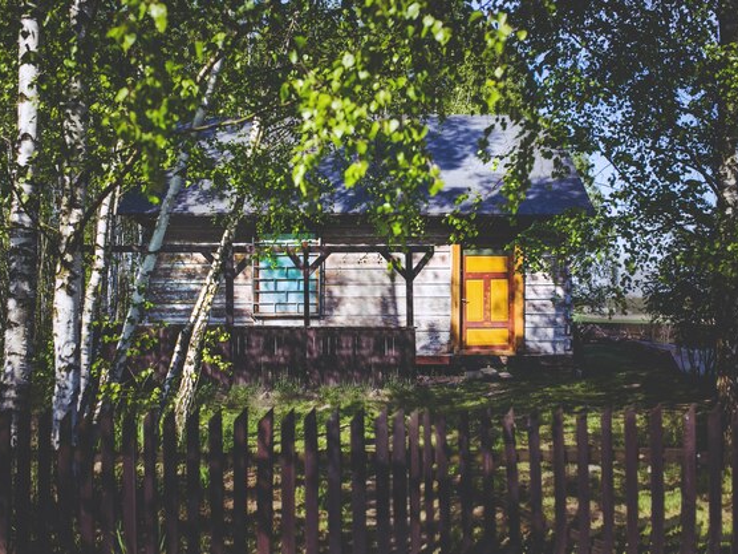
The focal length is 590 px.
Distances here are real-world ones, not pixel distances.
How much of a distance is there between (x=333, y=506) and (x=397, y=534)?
1.52ft

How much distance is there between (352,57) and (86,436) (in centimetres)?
259

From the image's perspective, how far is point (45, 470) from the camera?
135 inches

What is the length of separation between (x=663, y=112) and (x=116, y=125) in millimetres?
6149

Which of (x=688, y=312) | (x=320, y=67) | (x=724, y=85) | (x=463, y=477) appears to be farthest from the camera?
(x=688, y=312)

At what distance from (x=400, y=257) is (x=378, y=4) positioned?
394 inches

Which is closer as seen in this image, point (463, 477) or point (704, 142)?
point (463, 477)

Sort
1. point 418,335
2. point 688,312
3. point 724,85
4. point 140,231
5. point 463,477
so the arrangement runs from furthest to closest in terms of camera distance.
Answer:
point 140,231, point 418,335, point 688,312, point 724,85, point 463,477

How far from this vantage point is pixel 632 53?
717 centimetres

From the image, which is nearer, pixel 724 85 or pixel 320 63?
pixel 320 63

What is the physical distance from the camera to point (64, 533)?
341 centimetres

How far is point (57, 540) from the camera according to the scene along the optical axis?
3444 mm

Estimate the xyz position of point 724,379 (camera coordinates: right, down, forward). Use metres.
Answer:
(4.30, 1.24, 7.32)

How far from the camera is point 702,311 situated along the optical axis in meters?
8.27

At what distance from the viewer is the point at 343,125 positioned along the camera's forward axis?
2500 millimetres

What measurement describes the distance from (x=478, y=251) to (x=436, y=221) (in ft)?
3.91

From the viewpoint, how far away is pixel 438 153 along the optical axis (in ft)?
45.9

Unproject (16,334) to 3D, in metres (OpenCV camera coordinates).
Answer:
(-2.40, 0.39, 3.97)

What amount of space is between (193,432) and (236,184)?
3710mm

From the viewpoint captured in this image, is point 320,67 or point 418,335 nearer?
point 320,67

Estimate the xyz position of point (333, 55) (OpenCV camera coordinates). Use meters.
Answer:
(-0.33, -2.07, 5.54)

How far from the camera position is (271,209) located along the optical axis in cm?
698

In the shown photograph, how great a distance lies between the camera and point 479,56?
4362mm
